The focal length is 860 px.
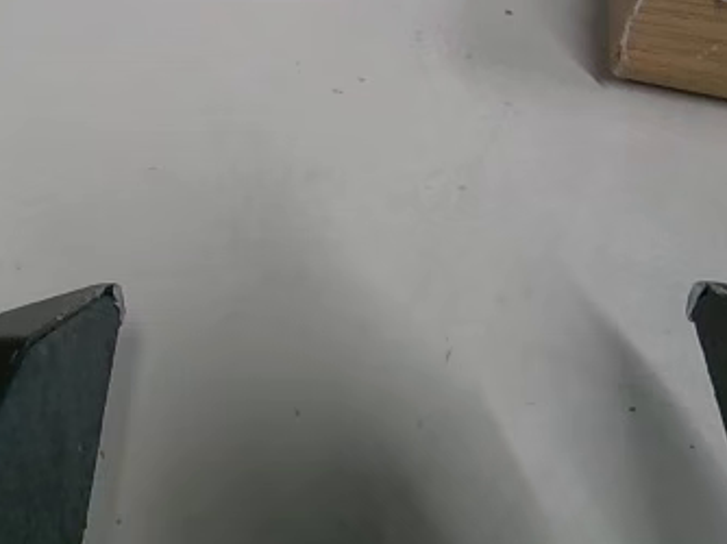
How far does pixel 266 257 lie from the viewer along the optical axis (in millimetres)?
126

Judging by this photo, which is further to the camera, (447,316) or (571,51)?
(571,51)

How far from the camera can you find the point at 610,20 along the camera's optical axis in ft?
0.550

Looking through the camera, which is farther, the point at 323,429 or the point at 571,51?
the point at 571,51

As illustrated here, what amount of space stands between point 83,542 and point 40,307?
28 mm

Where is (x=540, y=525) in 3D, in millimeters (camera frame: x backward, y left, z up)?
(-105, -21, -31)

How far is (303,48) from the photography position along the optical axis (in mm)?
158

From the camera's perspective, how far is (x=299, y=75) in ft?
0.501

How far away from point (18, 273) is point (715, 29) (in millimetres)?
120

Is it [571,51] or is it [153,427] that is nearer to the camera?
[153,427]

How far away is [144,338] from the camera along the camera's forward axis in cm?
11.5

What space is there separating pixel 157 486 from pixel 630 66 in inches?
4.40

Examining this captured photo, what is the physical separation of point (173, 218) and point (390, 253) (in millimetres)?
33

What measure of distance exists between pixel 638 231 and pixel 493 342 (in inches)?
1.37

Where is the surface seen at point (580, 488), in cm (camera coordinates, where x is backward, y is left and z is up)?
(-10.8, -2.7, -2.7)

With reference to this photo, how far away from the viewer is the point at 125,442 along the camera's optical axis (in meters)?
0.105

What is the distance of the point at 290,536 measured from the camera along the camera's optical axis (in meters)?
0.101

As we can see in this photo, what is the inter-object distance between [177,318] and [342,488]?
1.31 inches

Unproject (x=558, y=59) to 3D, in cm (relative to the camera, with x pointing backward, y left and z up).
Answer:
(-16.4, -3.7, 4.0)

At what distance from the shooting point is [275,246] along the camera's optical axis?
128 mm

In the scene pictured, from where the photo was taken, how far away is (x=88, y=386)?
9.0 cm
